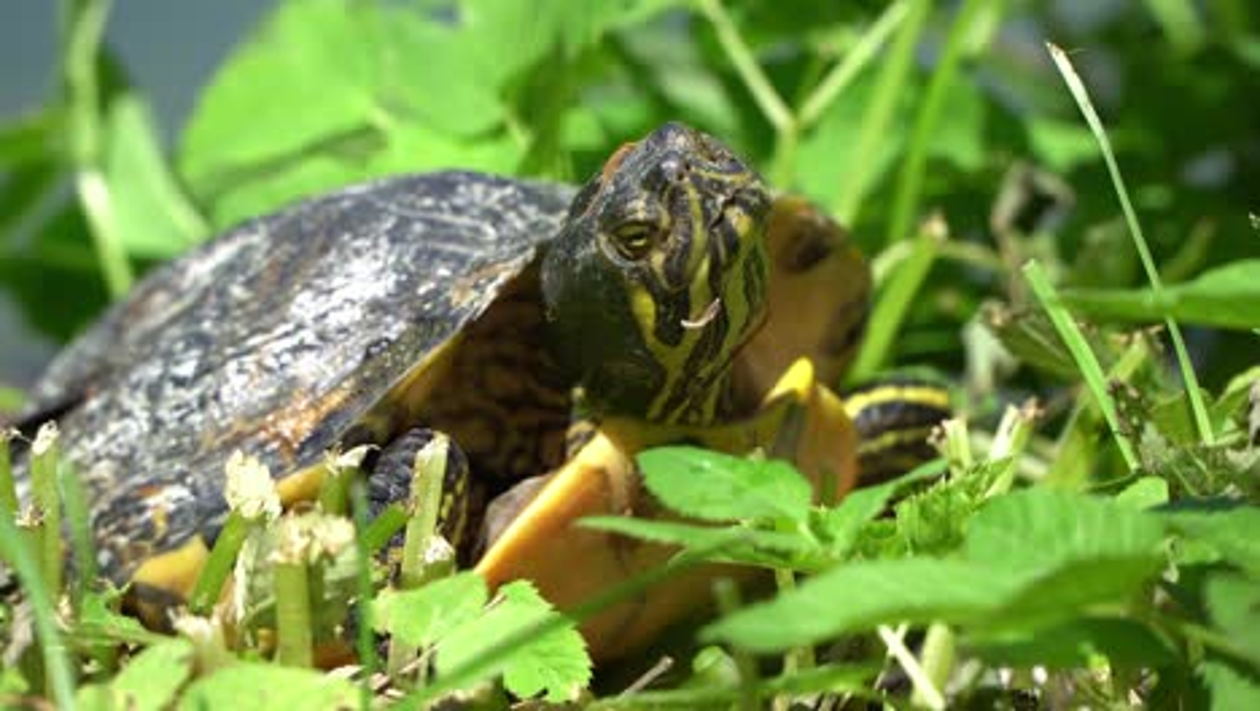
From this vantage point, how far off is the plant stem at <1137, 241>? Use centimetres. Answer: 56.8 cm
How far does the turtle lie from the point of view of this shot? Use centimetres. Answer: 65.3 cm
Length of the straight line joining the plant stem at <1137, 241> and the serrated green leaf at <975, 588>? Use centimetres. Answer: 13.9 cm
What's the real length of the serrated green leaf at <975, 588>, longest dimension? Use centimetres. Answer: 7.2 cm
